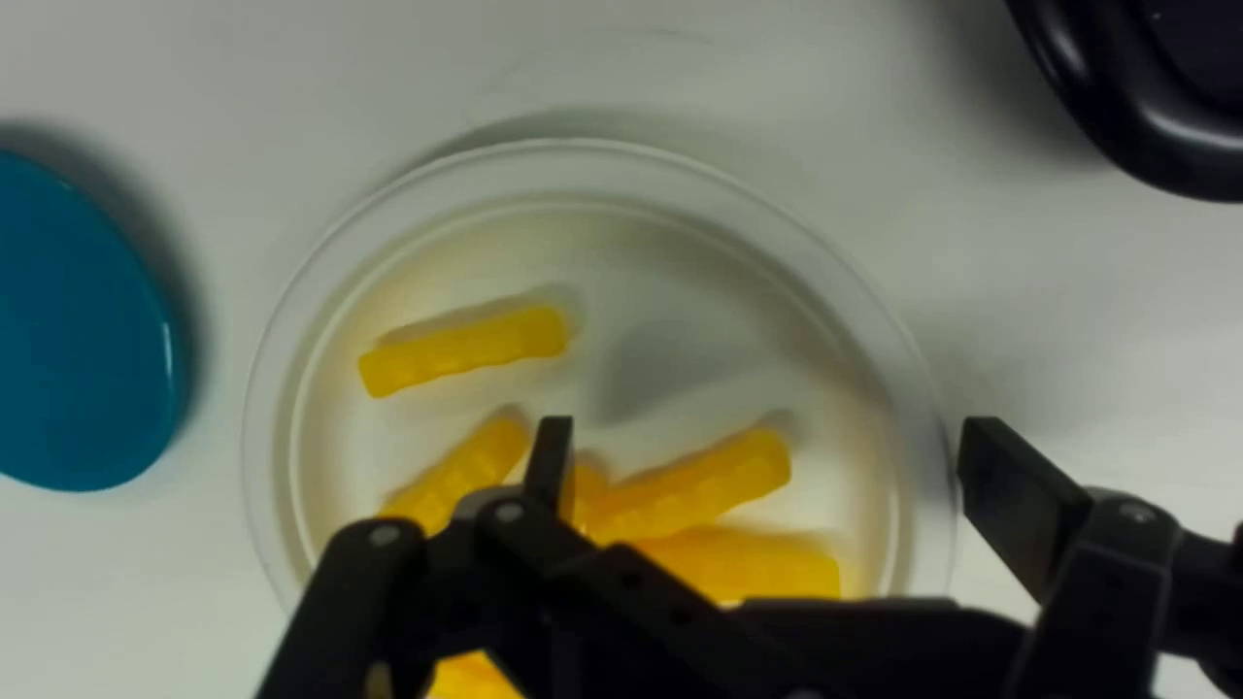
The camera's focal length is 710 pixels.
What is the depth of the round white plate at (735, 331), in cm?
17.4
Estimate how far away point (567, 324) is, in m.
0.173
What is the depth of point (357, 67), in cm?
16.5
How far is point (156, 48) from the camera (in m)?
0.172
